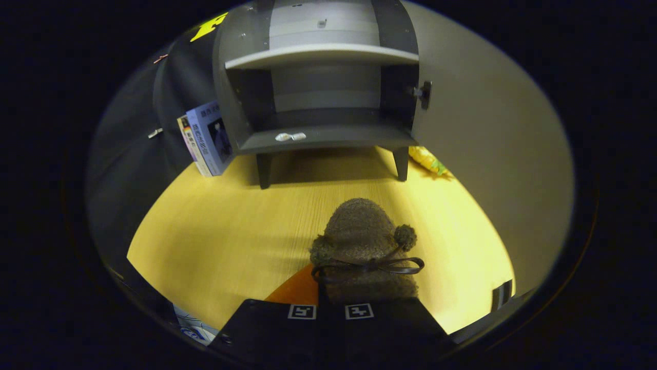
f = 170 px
quick q: the point at (259, 118) farther from cam than the yellow table located at (215, 231)? Yes.
Need depth of the shoe cabinet located at (318, 92) from the camera. I'd say 457 mm.
how far away is the point at (327, 175) from the camera in this shot Looks like 402 mm.
Compared to the point at (402, 205), how much farther from the lens is the point at (211, 178)? Roughly 116 mm.
which is nearer, the point at (433, 267) or the point at (458, 118) The point at (458, 118) is nearer.
What's the depth of the point at (276, 129) in this frame? Depth: 352 mm.
How far apart are the point at (276, 129) and the yellow table located at (215, 231) in real space, point to point? Around 292 mm.
